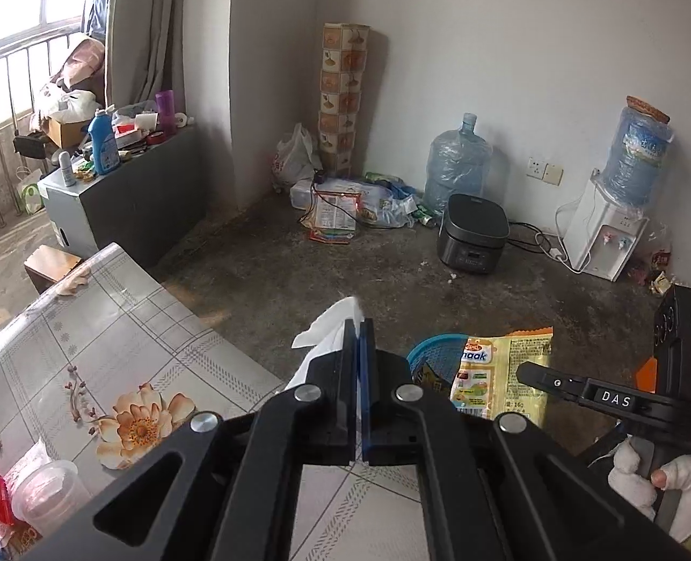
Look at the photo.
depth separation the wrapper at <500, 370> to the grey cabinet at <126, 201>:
59.5 centimetres
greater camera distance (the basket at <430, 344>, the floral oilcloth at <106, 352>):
the basket
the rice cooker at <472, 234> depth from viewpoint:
101.2 centimetres
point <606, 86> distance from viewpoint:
88.3 centimetres
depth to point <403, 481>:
23.1 centimetres
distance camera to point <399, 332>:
93.5 centimetres
